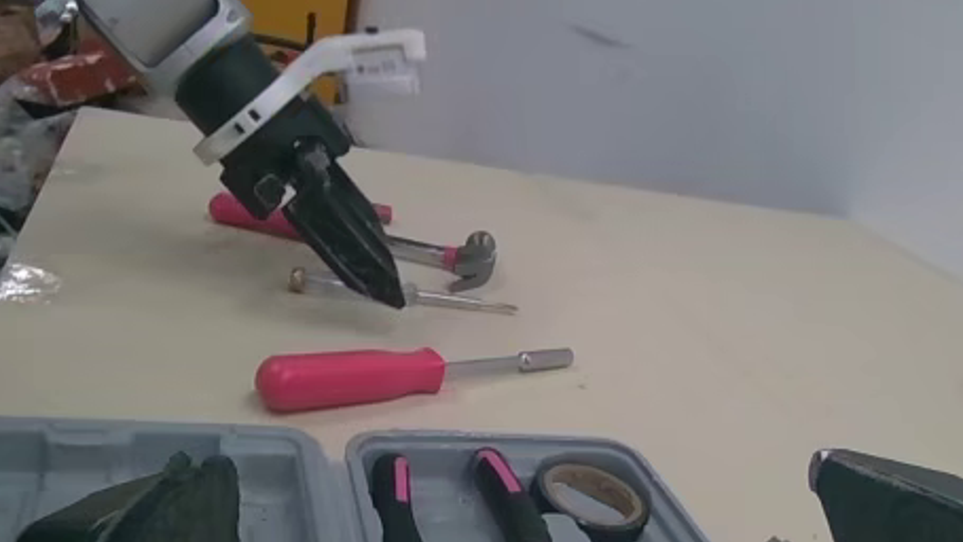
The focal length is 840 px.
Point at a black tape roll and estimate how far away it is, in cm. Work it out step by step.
Location: (580, 490)
Opposite edges: (539, 467), (639, 531)
Size in pixels = sqrt((639 - 539)**2 + (531 - 467)**2) = 119 px
Physical size ~ 4.4 cm
Depth = focal length * physical size / size in pixels = 840 * 4.4 / 119 = 31.1 cm
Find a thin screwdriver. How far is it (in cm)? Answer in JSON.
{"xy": [339, 377], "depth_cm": 34.5}
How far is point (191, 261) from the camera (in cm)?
44.0
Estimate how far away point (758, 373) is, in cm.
48.0
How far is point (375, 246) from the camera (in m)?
0.401
